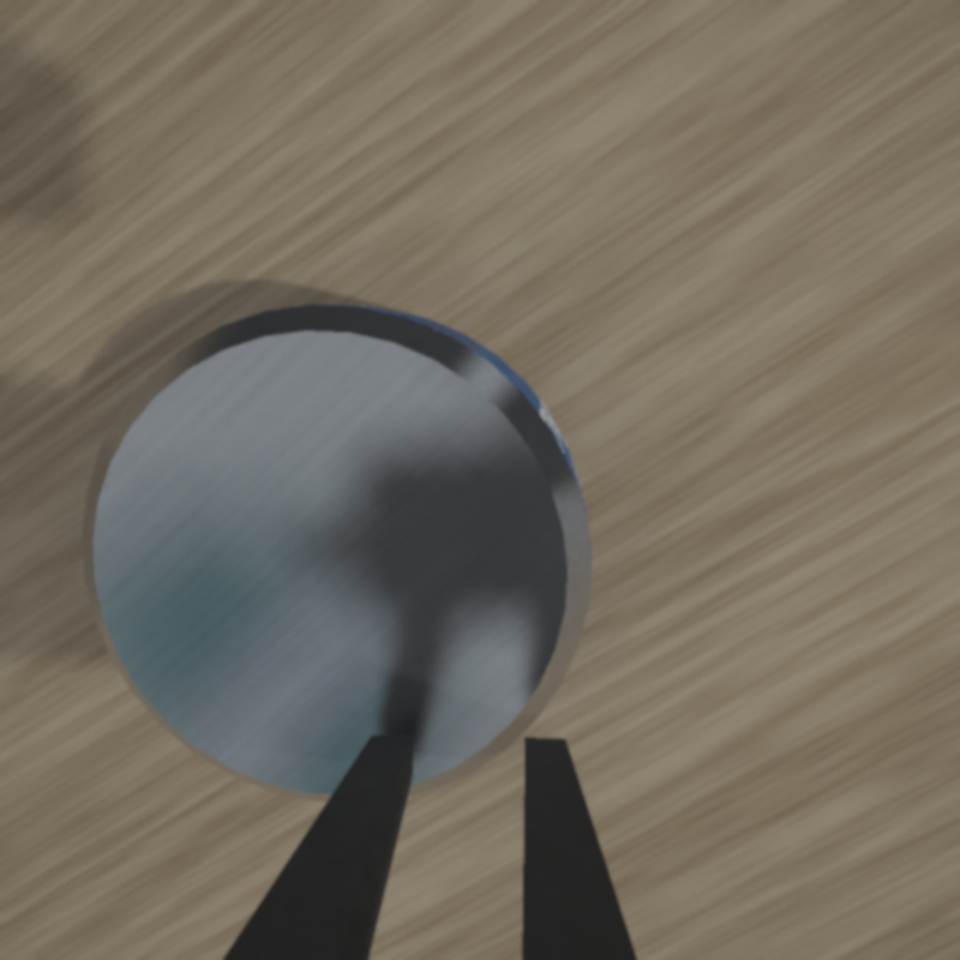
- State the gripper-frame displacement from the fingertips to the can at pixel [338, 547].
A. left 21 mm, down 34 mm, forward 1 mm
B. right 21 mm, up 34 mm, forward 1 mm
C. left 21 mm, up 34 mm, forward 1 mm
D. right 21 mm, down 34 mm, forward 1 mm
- C
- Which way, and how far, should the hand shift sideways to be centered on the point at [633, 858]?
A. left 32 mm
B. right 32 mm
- B
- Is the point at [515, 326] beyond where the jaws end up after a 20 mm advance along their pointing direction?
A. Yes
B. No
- A
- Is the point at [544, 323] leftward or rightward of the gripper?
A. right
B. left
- A
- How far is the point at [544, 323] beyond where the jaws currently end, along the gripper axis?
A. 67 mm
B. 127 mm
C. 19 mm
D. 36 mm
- D
